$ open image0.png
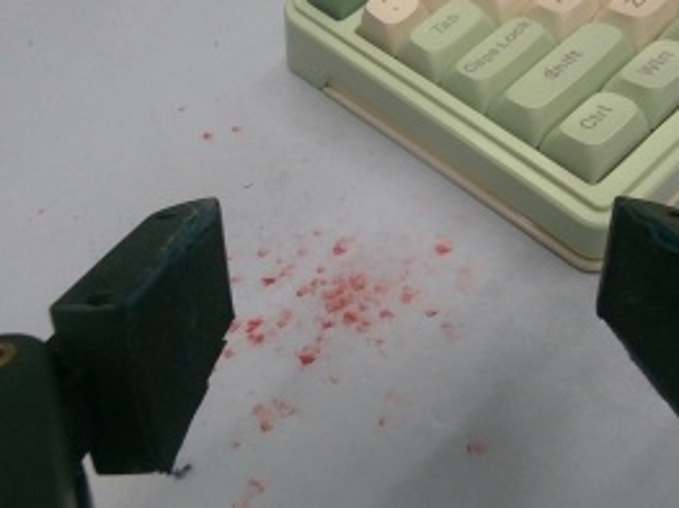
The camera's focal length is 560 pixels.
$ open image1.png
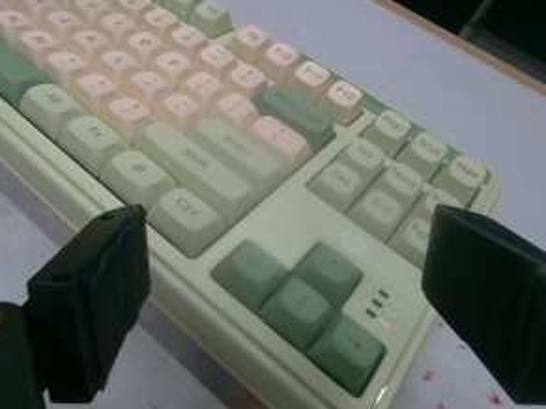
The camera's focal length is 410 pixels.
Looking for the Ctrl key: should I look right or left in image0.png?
right
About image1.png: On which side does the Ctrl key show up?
left
